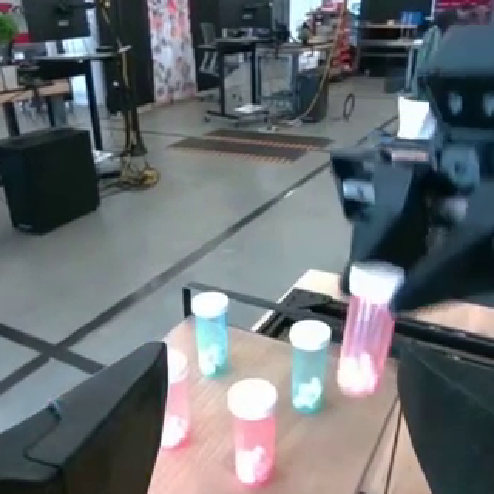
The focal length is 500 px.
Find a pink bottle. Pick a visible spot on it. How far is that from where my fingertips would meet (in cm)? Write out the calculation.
Where the fingertips would meet: pixel (293, 369), depth: about 11.0 cm
Pink bottle: pixel (375, 277), depth: about 23.0 cm
Ahead = object depth - fingertip depth = 23.0 - 11.0 = 12.0 cm
Right of the fingertips: about 4.9 cm
Down from the fingertips: about -2.1 cm
Distance = sqrt(ahead^2 + right^2 + down^2) = sqrt(12.0^2 + 4.9^2 + (-2.1)^2) = 13.1 cm
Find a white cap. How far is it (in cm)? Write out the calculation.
Position in the image: (252, 394)
Edge pixels: (227, 399), (277, 399)
Apparent size = 277 - 227 = 50 px
True size: about 2.7 cm
Distance from the camera = focal length * true size / apparent size = 500 * 2.7 / 50 = 27.0 cm
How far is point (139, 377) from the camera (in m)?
0.085
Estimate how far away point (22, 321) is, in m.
2.314
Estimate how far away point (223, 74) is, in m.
5.835
